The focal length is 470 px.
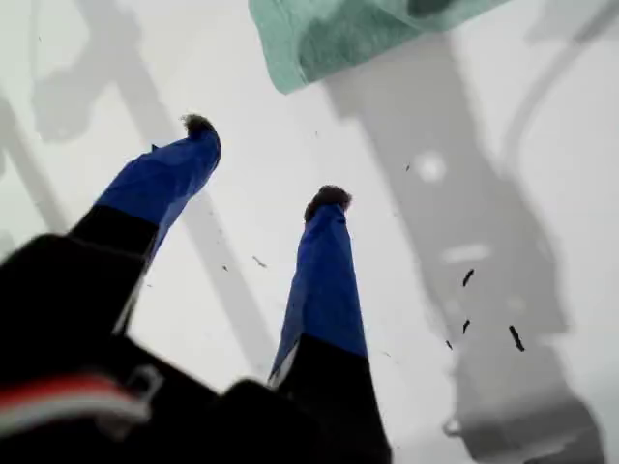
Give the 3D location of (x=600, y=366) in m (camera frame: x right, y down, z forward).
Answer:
(0.140, 0.064, 0.229)

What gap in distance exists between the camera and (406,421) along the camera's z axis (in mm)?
304

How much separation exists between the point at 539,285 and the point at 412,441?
0.146 m

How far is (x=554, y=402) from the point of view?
0.816ft

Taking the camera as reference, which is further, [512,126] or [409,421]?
[409,421]

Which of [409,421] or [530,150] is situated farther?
[409,421]

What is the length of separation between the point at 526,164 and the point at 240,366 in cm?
24.3

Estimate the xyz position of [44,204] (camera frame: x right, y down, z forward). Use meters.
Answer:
(-0.204, -0.022, 0.372)

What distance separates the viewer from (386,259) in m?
0.253

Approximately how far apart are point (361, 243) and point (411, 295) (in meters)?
0.039

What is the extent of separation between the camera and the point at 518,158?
7.99 inches

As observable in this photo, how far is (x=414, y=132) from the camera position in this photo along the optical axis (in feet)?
0.717

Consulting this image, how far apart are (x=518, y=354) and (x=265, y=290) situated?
0.150 meters

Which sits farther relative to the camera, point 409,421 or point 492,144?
point 409,421

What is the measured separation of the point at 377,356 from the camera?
288 millimetres

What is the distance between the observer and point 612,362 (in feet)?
0.738

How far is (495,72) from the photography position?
195 mm

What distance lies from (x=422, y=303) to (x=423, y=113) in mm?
101

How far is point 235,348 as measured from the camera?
1.131 feet

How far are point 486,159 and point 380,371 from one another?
15.0 centimetres

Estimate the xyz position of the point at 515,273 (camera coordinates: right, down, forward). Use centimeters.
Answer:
(9.9, 1.9, 22.5)
